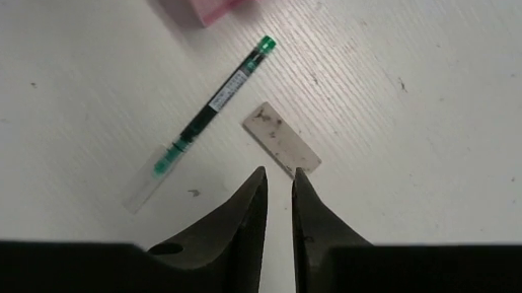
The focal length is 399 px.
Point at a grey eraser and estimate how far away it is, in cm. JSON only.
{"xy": [283, 138], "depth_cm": 25.6}
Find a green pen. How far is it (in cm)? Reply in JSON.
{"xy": [216, 112], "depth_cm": 25.4}
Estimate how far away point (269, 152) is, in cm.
26.6
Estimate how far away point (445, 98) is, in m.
0.28
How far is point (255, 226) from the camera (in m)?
0.11
